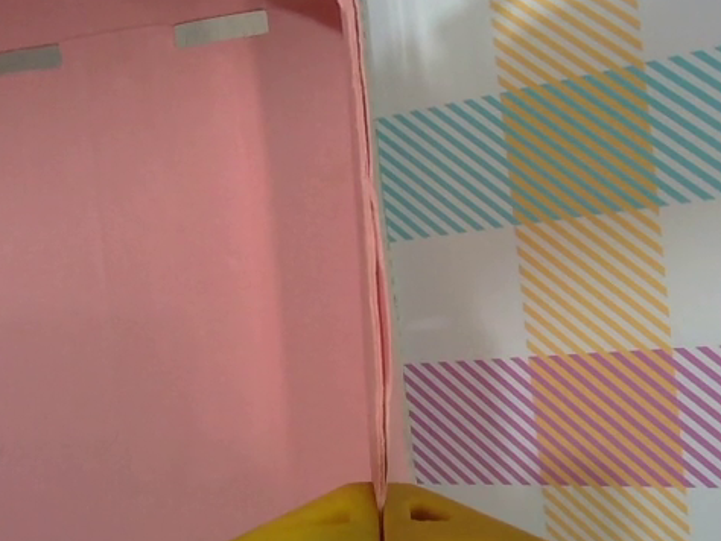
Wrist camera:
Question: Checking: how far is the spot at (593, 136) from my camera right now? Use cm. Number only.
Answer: 36.9

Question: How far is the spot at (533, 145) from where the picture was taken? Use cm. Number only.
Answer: 38.3

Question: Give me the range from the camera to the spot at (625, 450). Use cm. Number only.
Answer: 36.9

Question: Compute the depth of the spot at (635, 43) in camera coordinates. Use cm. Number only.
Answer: 35.8

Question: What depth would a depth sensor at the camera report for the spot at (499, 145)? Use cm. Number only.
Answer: 39.1

